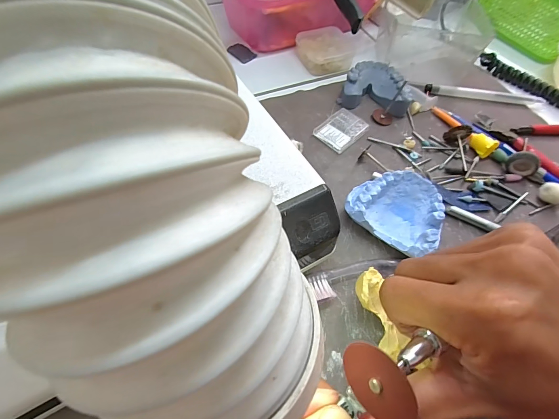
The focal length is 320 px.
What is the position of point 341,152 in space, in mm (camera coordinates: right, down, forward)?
(56, -52, 289)

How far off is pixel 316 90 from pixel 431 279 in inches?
9.70

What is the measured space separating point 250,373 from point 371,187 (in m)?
0.20

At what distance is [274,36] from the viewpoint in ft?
1.18

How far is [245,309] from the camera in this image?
6.0 centimetres

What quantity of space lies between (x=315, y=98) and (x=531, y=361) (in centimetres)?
27.8

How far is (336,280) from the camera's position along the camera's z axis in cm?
22.5

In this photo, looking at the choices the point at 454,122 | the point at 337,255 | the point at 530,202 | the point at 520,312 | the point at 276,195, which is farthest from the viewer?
the point at 454,122

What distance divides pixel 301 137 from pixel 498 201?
0.582 feet

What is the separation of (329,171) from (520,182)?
0.576 feet

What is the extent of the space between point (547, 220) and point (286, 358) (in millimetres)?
290

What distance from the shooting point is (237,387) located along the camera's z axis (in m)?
0.06

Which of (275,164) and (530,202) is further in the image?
(530,202)

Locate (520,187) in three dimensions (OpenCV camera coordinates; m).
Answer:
(0.216, -0.020, 0.284)

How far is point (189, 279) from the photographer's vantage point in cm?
5.0

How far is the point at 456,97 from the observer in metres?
0.34

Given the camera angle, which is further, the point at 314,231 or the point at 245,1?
the point at 245,1

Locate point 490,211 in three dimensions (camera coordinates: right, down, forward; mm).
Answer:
(177, 2, 265)

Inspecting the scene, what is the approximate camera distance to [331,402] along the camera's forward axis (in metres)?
0.13

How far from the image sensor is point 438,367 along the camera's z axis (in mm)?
144

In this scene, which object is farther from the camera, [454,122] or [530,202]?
[454,122]

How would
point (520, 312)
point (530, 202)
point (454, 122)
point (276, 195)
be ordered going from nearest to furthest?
point (520, 312) → point (276, 195) → point (530, 202) → point (454, 122)

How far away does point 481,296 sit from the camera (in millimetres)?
121
